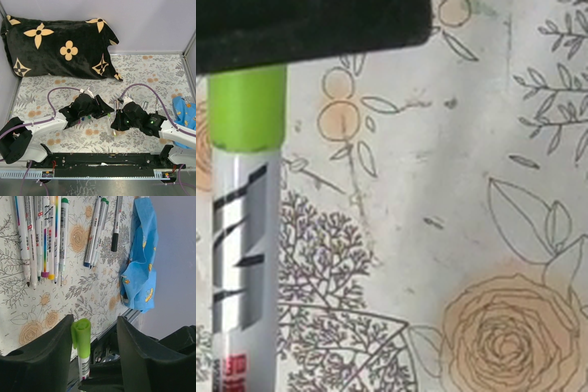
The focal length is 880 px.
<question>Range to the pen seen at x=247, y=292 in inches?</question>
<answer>5.0 inches</answer>
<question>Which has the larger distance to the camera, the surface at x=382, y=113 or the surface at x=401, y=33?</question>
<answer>the surface at x=382, y=113</answer>
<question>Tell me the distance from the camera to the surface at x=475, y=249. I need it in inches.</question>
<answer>9.3 inches</answer>
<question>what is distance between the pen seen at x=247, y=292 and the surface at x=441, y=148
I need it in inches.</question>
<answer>4.7 inches</answer>
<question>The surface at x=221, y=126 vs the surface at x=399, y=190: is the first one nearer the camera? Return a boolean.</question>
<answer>true</answer>
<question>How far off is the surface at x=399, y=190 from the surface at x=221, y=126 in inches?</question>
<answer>5.0 inches</answer>
